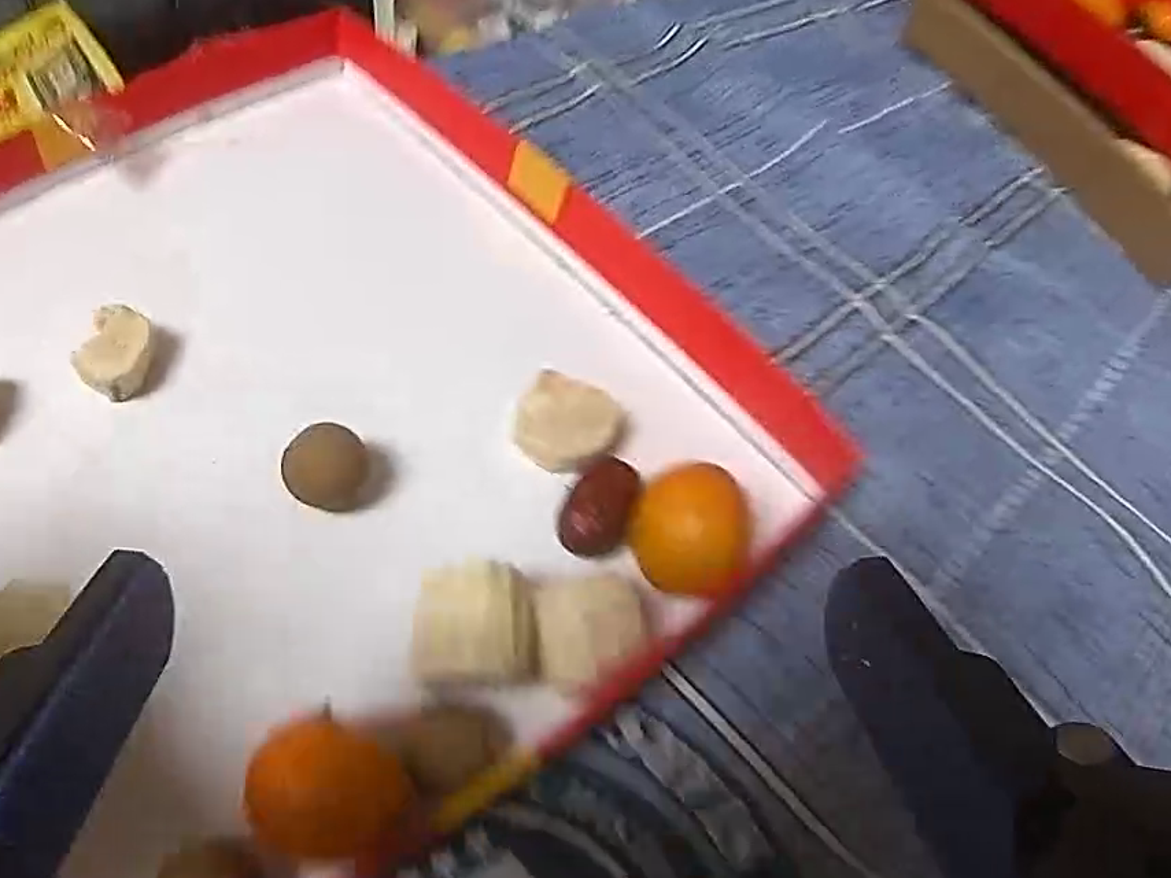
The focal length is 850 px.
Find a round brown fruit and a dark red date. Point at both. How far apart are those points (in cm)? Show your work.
Round brown fruit: at (325, 465), depth ≈ 20.7 cm
Dark red date: at (595, 506), depth ≈ 20.3 cm
Difference across the image ≈ 6.8 cm
Depth difference = 20.7 - 20.3 = 0.4 cm
Total distance = √(difference across the image² + depth difference²) = √(6.8² + 0.4²) = 6.8 cm
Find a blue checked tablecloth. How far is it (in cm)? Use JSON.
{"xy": [990, 325], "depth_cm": 26.9}
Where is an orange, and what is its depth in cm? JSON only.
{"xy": [328, 788], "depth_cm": 14.5}
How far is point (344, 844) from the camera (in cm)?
14.2
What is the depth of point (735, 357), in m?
0.231
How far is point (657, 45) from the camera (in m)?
0.370
